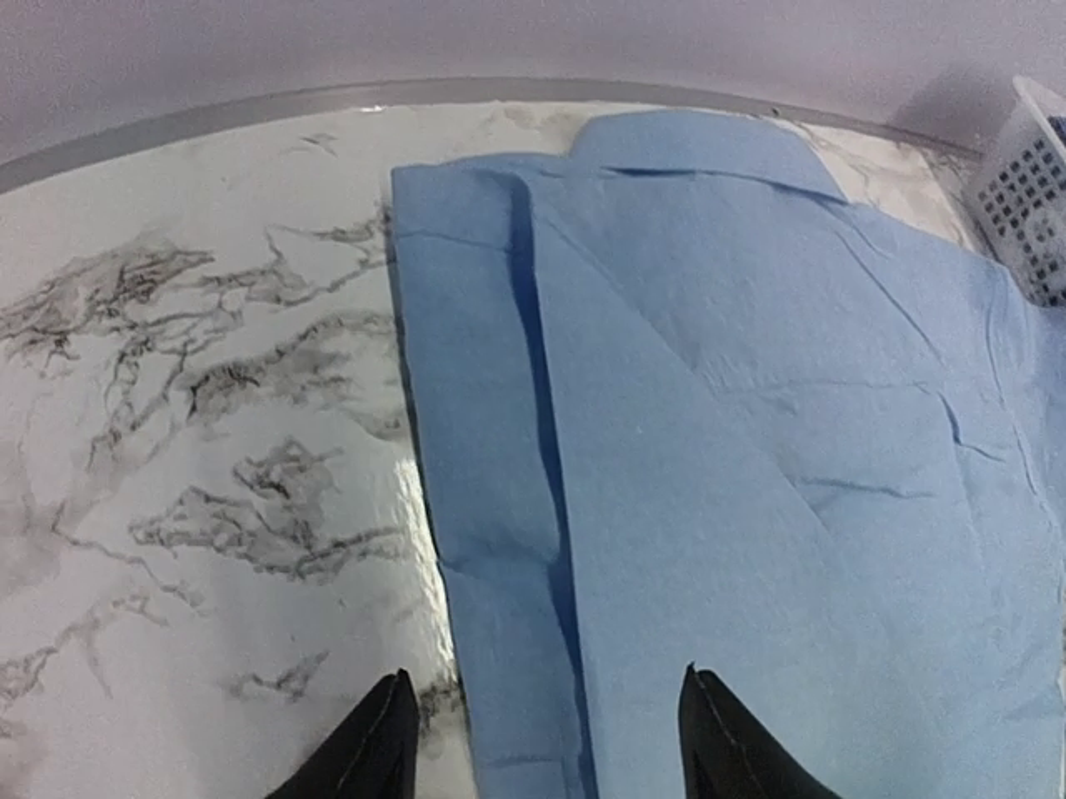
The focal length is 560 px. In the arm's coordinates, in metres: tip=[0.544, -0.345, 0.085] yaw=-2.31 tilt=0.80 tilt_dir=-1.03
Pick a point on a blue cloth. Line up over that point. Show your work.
Blue cloth: pixel (742, 423)
Where the gripper would land: (490, 663)
Error right in the image: about 0.096 m
Error up in the image: about 0.080 m
Image right, in the arm's axes = (cos(yaw), sin(yaw)) = (cos(-2.31), sin(-2.31)) = (-0.674, -0.739)
Image up, in the arm's axes = (-sin(yaw), cos(yaw)) = (0.739, -0.674)
Move = error right * image right + error up * image up = 0.096 * (-0.674, -0.739) + 0.080 * (0.739, -0.674) = (-0.006, -0.125) m
Target = tip + move = (0.544, -0.345) + (-0.006, -0.125) = (0.538, -0.470) m
Length of the move = sqrt((-0.006)^2 + (-0.125)^2) = 0.125 m
Lined up before moving (within 0.02 m)? 0.125 >= 0.02, so no
